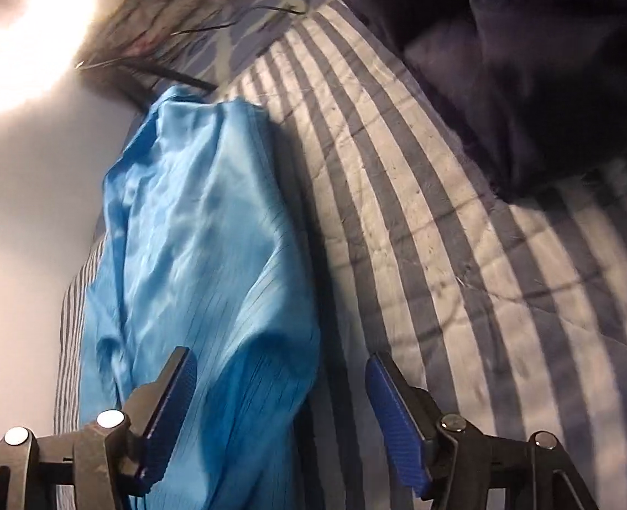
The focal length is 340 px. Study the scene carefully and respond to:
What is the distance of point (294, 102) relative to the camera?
0.242m

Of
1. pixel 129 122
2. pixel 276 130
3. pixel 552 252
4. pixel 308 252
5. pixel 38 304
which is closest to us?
pixel 552 252

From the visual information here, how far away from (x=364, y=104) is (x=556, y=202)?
127 millimetres

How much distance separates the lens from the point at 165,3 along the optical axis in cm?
66.1

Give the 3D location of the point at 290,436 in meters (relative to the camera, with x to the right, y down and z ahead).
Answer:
(-0.008, 0.076, 0.128)

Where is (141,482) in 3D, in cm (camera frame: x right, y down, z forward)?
(-3.6, 5.0, 5.5)

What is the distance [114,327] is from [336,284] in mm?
227

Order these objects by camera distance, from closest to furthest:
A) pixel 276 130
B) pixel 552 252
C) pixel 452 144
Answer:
pixel 552 252 → pixel 452 144 → pixel 276 130

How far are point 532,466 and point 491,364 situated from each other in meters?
0.046

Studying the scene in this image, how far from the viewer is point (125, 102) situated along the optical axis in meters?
0.900

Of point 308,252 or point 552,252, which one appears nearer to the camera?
point 552,252

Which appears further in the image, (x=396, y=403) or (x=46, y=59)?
(x=46, y=59)

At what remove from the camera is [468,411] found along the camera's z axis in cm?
9.7

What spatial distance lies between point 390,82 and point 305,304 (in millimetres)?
141

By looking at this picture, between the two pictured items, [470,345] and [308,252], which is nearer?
[470,345]

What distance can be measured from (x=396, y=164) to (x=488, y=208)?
0.054m

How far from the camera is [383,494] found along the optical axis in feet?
0.332

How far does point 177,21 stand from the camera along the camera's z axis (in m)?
0.714

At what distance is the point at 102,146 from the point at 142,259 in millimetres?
703

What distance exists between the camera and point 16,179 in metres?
0.513

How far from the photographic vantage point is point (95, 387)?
10.26 inches

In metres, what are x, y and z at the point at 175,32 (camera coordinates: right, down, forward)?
(-0.362, -0.624, 0.738)

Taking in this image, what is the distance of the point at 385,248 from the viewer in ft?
0.477
